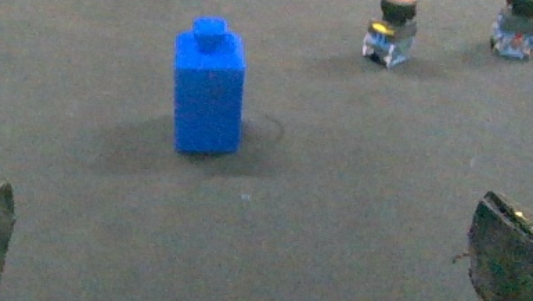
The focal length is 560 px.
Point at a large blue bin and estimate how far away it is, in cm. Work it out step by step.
Position in the image: (208, 64)
Edges: (210, 17), (210, 151)
Apparent span = 151 - 17 = 134 px
Real span ≈ 9.5 cm
Depth = focal length · real span / apparent span = 560 · 9.5 / 134 = 39.7 cm
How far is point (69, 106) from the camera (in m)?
0.45
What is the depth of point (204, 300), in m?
0.30
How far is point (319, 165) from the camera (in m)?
0.39
